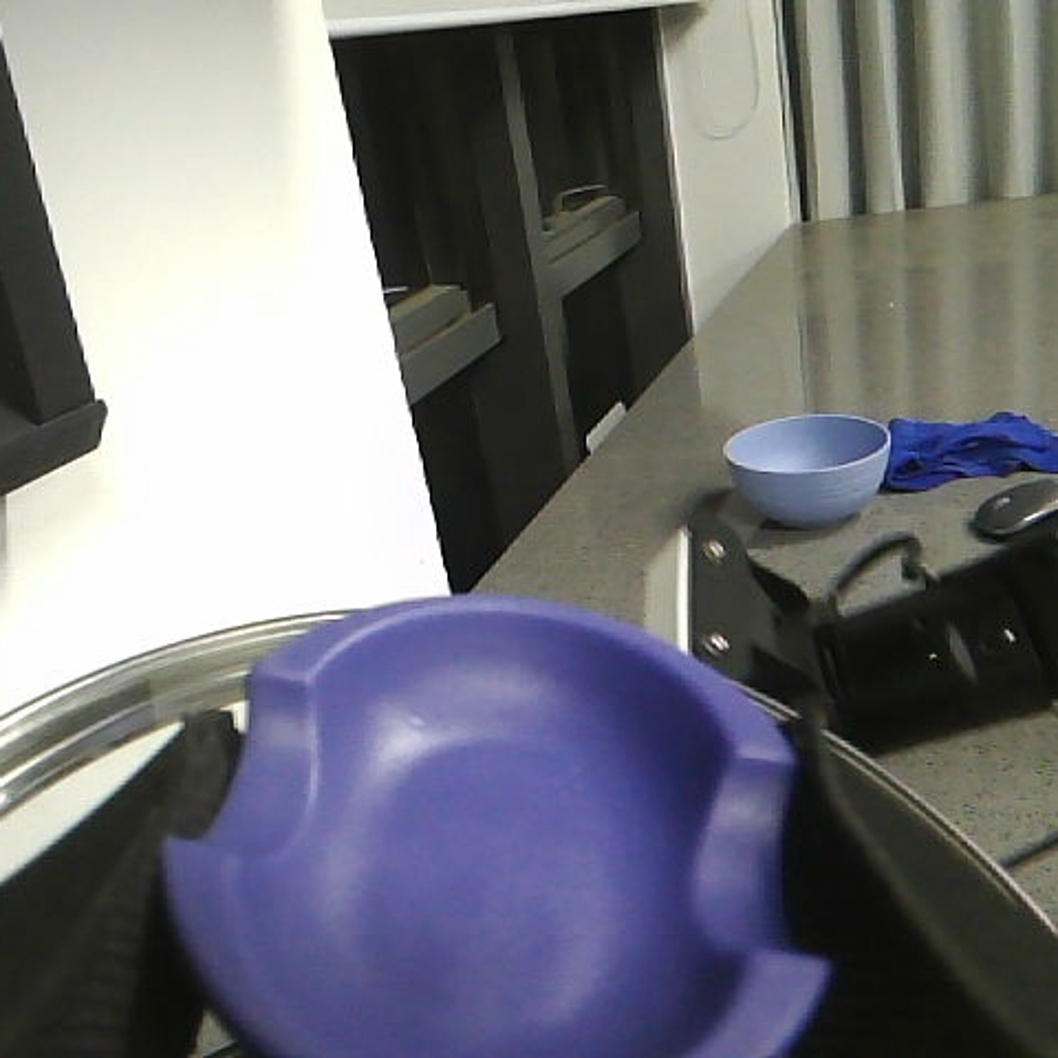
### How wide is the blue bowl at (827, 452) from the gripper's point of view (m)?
I'd put it at 0.13 m.

